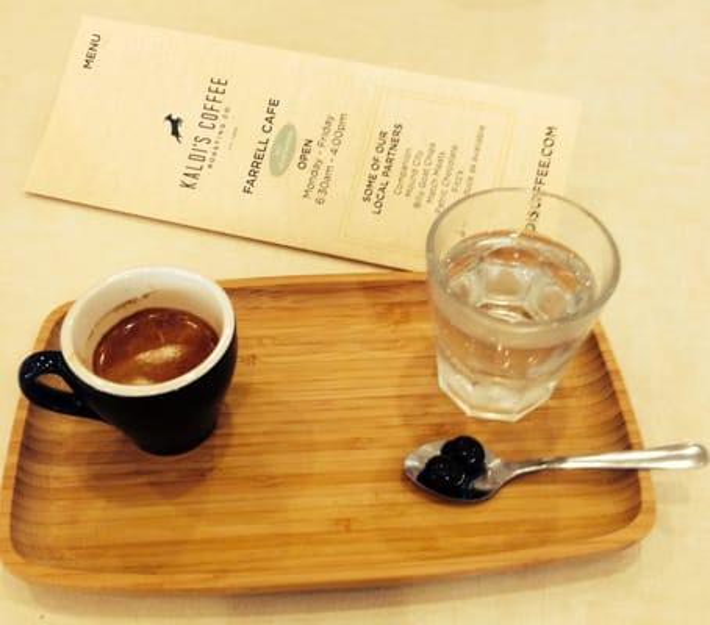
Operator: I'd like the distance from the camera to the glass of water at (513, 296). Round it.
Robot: roughly 46 cm
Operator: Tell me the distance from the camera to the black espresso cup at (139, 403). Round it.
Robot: roughly 38 cm
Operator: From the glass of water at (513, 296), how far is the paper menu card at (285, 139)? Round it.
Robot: roughly 13 cm
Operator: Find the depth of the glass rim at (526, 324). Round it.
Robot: roughly 40 cm
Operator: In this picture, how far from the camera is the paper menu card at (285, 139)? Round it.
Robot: roughly 52 cm
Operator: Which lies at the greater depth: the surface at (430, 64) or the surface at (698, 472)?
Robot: the surface at (430, 64)
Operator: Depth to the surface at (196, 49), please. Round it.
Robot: roughly 53 cm
